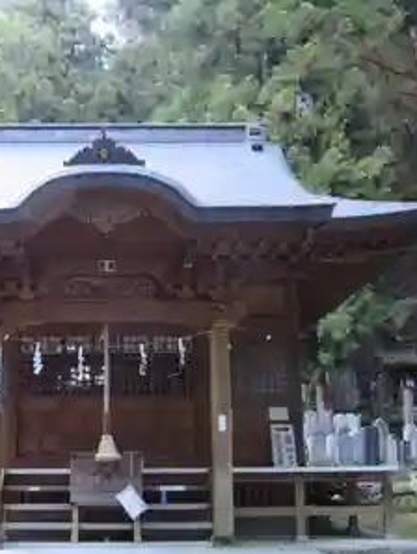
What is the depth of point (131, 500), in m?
7.812
